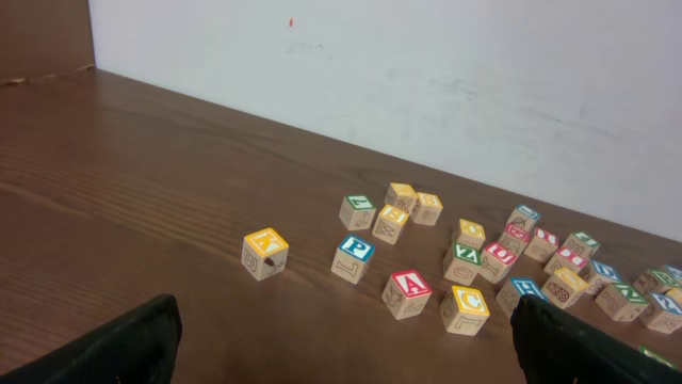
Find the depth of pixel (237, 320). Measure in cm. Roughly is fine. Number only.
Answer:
27
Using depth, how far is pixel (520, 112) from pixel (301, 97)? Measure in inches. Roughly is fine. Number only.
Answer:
14
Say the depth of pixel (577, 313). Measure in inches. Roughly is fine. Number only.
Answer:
15
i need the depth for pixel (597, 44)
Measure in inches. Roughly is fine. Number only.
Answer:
19
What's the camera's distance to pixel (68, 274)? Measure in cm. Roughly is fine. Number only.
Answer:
27
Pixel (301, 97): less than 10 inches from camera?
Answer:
No
